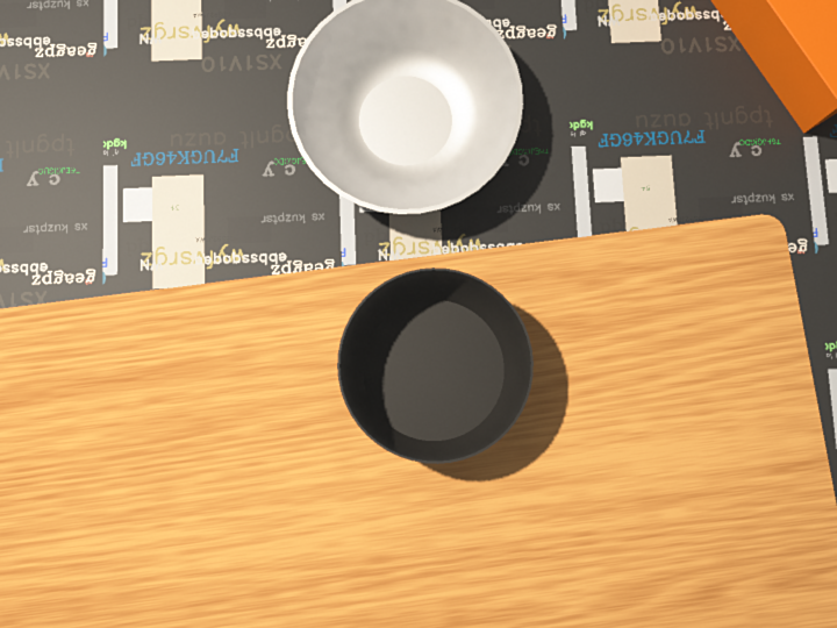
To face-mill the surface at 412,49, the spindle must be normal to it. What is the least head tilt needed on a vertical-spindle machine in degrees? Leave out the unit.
38
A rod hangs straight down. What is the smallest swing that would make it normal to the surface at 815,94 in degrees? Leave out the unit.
90
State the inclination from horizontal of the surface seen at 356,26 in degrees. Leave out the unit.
57
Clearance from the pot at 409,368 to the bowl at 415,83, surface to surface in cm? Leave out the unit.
3.7
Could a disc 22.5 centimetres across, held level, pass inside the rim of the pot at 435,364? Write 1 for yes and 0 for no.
0
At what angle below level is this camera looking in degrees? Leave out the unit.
82
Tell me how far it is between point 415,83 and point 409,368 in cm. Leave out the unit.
19.8
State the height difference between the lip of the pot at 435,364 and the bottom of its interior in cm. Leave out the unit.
4.6
